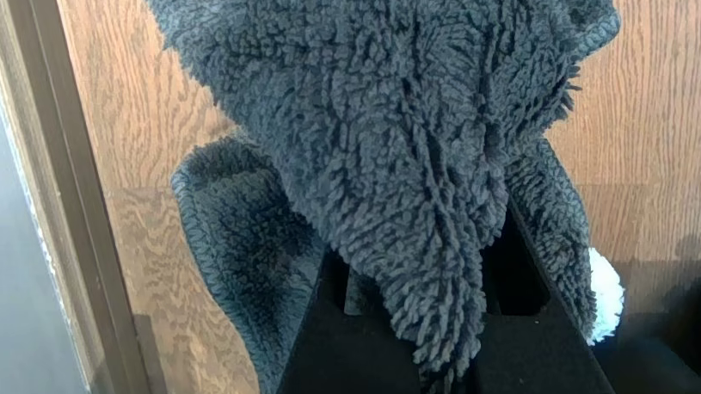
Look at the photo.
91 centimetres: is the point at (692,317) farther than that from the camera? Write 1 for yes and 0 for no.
0
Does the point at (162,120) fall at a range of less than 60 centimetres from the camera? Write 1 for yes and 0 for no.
1
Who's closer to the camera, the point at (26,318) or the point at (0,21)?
the point at (0,21)
